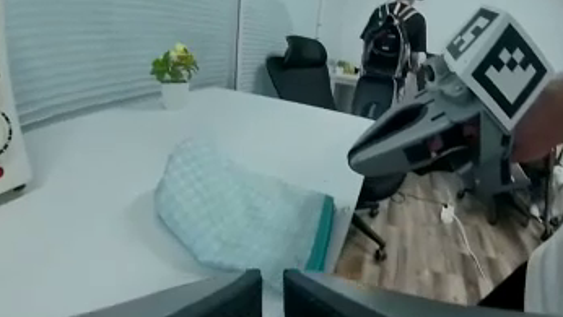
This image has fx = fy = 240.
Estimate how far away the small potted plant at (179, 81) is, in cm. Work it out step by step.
True size ≈ 13.0 cm
Edge pixels: (168, 50), (186, 101)
Size in pixels = √((186 - 168)² + (101 - 50)²) = 54 px
Distance from the camera = focal length × true size / size in pixels = 240 × 13.0 / 54 = 57.8 cm
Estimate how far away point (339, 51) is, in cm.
261.1
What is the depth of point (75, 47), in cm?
43.3
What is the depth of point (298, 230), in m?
0.230
